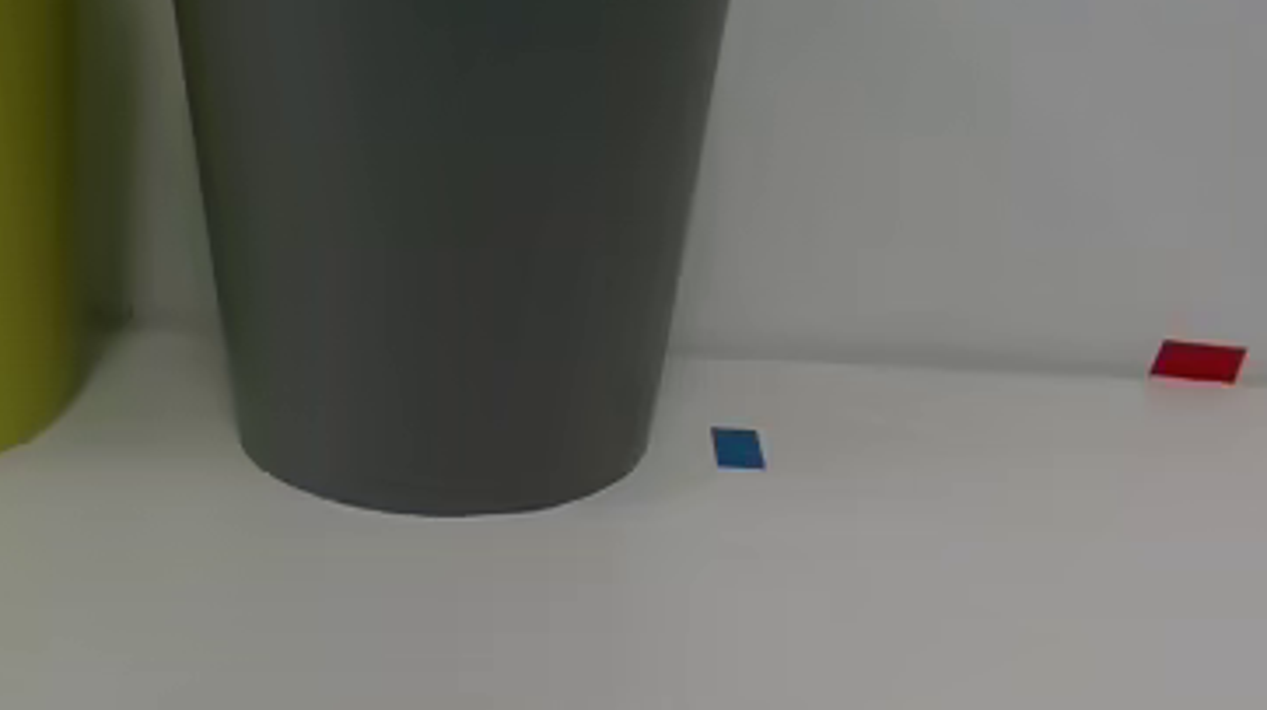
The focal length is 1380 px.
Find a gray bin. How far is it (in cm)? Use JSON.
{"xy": [449, 117], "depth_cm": 40.2}
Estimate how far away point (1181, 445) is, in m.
0.593
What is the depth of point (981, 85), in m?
0.601
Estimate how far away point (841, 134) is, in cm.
60.6
